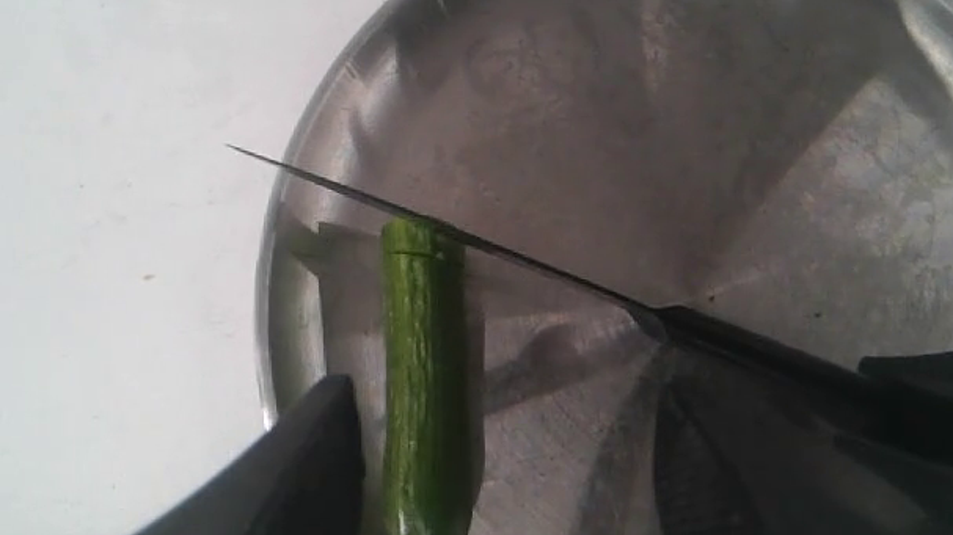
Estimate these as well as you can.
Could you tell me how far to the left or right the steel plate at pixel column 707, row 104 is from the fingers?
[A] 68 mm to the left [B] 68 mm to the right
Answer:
B
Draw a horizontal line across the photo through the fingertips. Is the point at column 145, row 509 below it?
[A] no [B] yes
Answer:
B
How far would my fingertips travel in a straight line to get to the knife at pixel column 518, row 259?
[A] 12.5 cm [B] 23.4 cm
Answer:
A
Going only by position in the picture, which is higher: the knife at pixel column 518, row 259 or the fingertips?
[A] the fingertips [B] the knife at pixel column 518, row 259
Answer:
B
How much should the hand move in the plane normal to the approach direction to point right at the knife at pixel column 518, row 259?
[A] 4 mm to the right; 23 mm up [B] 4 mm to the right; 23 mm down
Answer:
B
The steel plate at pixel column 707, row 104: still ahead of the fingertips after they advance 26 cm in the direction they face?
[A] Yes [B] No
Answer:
B
